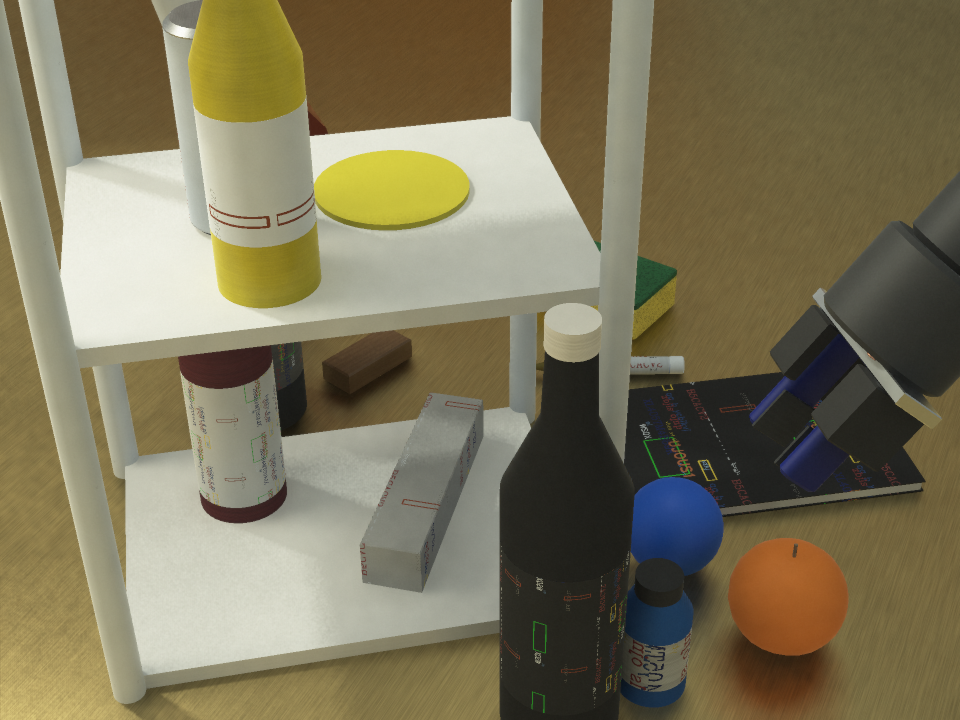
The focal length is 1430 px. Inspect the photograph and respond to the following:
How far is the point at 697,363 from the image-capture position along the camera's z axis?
1224 mm

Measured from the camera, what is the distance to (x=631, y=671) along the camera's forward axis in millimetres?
905

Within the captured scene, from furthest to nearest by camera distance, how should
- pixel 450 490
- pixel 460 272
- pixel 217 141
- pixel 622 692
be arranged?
pixel 450 490 > pixel 622 692 > pixel 460 272 > pixel 217 141

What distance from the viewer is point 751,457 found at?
1105 millimetres

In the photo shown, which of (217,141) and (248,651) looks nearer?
(217,141)

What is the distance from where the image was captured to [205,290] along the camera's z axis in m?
0.82

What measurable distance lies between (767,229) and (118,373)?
0.67 meters

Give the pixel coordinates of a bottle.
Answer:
(565,542)

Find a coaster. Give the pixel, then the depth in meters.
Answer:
[391,190], 0.912 meters

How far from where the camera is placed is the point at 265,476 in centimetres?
103.0

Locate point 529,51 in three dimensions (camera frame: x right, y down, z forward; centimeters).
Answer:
(3.4, -20.9, 97.1)

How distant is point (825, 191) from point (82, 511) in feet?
2.98

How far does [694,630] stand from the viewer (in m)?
0.97

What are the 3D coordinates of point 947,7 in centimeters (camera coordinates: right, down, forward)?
(61.3, -46.2, 187.5)

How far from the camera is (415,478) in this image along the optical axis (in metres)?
1.03

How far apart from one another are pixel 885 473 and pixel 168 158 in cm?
57.7

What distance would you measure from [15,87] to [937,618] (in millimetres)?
683

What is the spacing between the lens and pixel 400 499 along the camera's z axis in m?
1.01

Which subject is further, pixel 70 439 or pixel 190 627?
pixel 190 627
